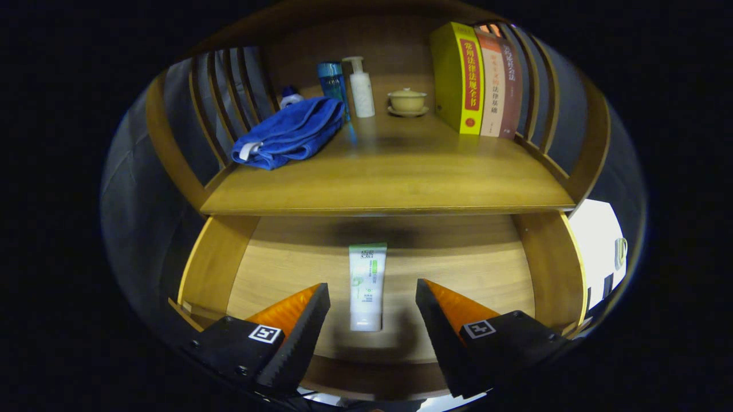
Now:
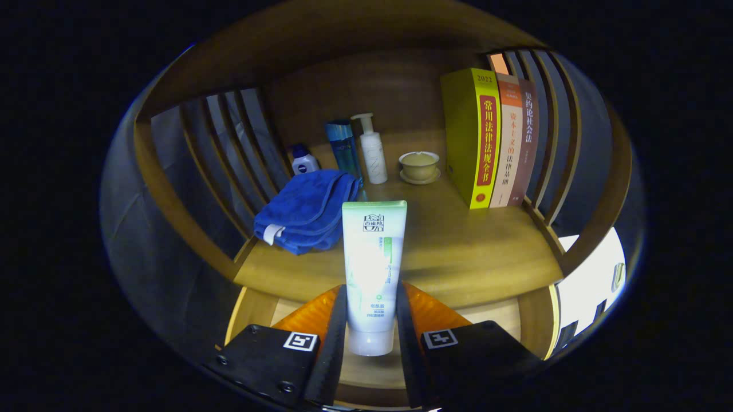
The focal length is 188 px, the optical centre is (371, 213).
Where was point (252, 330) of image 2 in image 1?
on the gripper
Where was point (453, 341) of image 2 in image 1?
on the gripper
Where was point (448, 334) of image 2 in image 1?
on the gripper
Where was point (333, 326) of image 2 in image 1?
on the gripper
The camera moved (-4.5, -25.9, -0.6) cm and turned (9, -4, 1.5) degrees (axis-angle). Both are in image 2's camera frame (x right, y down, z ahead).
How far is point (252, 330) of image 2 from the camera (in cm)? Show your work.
Match in image 1: it moves with the camera, so can't triangulate
Depth ~ 5.5 cm
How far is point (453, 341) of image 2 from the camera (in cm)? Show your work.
Match in image 1: it moves with the camera, so can't triangulate
Depth ~ 5.3 cm
